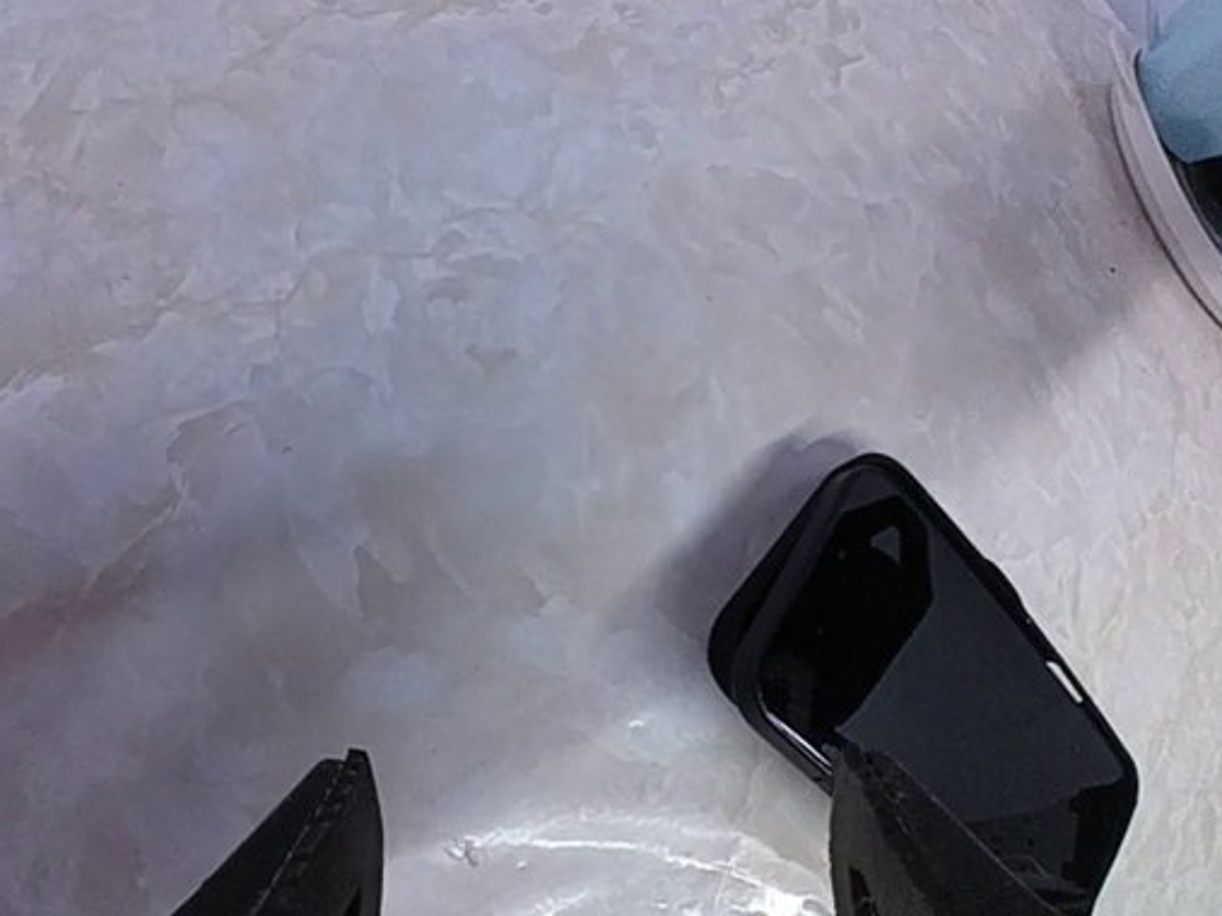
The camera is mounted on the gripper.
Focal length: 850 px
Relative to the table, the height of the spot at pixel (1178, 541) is 0.000 m.
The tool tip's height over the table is 0.069 m.
